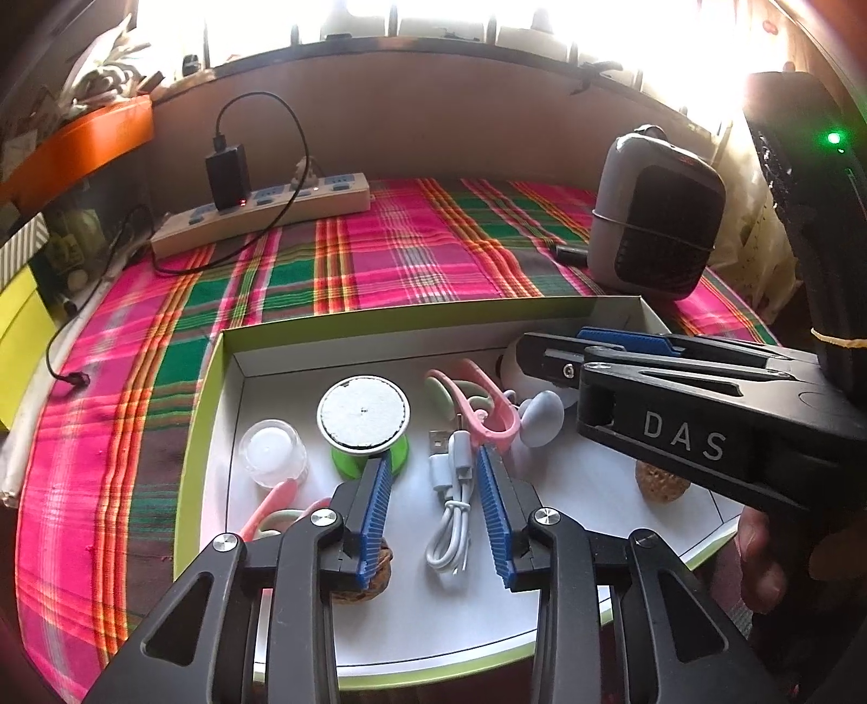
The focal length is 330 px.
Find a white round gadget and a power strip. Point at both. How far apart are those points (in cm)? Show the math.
White round gadget: pixel (362, 414), depth ≈ 11.6 cm
Power strip: pixel (344, 194), depth ≈ 29.5 cm
Difference in the image plane ≈ 20.1 cm
Depth difference = 29.5 − 11.6 = 17.9 cm
Straight-line distance = √(difference in the image plane² + depth difference²) = √(20.1² + 17.9²) = 26.9 cm
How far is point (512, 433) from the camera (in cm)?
13.1
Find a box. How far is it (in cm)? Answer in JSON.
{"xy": [272, 370], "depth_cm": 15.9}
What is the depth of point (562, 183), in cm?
46.4
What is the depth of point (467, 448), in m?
0.129
